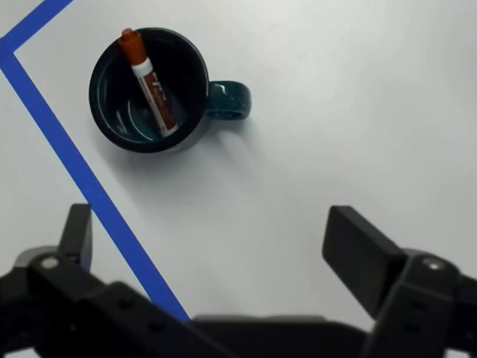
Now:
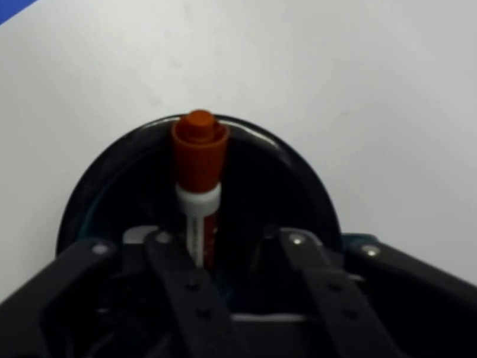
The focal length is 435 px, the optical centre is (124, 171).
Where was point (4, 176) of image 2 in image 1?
[83, 75]
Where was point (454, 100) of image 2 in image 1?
[351, 11]
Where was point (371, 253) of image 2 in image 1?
on the gripper
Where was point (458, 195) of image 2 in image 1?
[347, 72]
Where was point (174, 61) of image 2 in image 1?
[173, 4]
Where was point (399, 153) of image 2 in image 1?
[309, 48]
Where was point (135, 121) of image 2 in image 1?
hidden
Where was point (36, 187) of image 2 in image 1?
hidden
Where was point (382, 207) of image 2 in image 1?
[295, 82]
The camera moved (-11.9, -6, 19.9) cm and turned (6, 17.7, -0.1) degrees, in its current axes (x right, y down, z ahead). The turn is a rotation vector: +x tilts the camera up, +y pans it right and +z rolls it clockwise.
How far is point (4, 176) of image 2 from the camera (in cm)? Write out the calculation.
In image 1: (83, 75)
Lens distortion: small
Without the rotation = (83, 75) rotated by (-6, -17.7, 0.1) degrees = (-59, 116)
Disparity in x = -59 - 4 = -63 px
Pixels from centre = -59 - 124 = -183 px
Depth = (focal length * move right - pixels from centre * move ahead) / disparity = (435 * (-11.9) - (-183) * 19.9) / (-63) = (-5176.5 - (-3641.7)) / (-63) = -1534.8 / (-63) = 24.4 cm
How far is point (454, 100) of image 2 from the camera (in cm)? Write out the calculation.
In image 1: (351, 11)
Lens distortion: small
Without the rotation = (351, 11) rotated by (-6, -17.7, 0.1) degrees = (196, 74)
Disparity in x = 196 - 454 = -258 px
Pixels from centre = 196 - 124 = 72 px
Depth = (focal length * move right - pixels from centre * move ahead) / disparity = (435 * (-11.9) - 72 * 19.9) / (-258) = (-5176.5 - 1432.8) / (-258) = -6609.3 / (-258) = 25.6 cm
